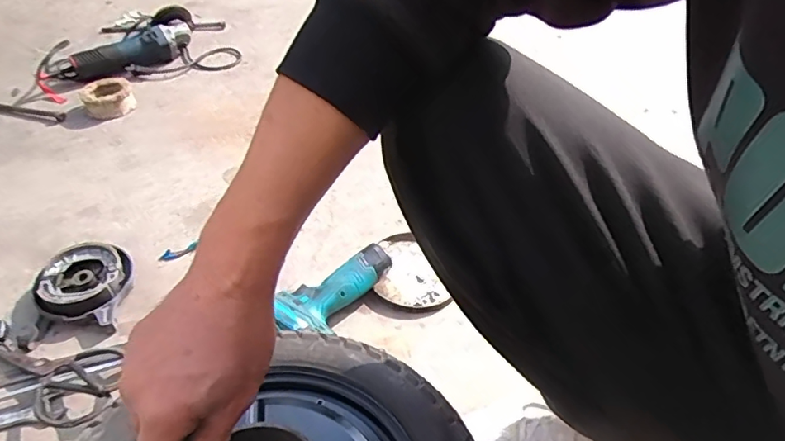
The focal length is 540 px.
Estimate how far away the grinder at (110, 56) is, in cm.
122.2
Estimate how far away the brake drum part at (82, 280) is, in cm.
74.4
